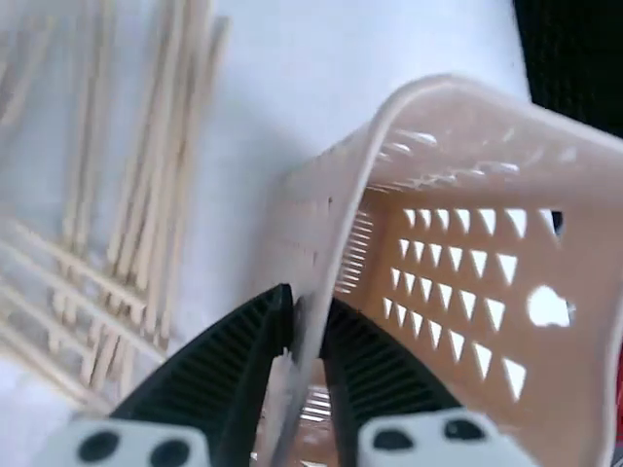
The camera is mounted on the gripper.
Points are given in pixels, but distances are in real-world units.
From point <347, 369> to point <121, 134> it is 6.4 inches.
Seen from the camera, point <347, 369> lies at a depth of 3.7 inches.
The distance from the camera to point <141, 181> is 8.1 inches.
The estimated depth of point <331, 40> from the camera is 9.4 inches.
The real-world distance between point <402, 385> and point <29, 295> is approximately 7.0 inches.
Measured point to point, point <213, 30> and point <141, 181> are 3.2 inches apart.
